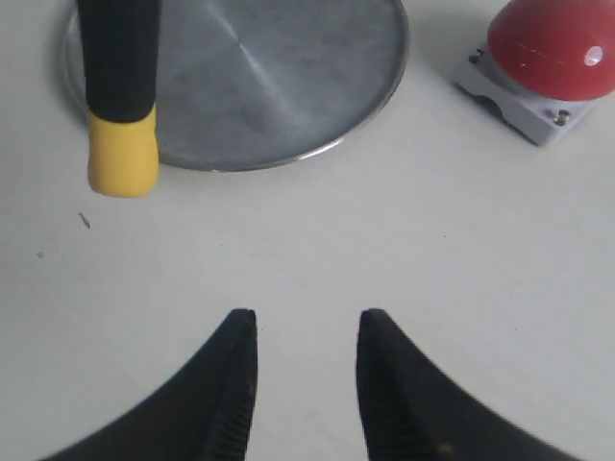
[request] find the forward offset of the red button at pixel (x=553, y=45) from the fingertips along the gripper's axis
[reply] 20.4cm.
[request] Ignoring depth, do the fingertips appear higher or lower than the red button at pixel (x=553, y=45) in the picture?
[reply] Lower.
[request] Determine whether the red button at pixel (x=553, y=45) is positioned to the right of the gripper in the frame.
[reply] Yes.
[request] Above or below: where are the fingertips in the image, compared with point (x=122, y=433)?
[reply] Above.
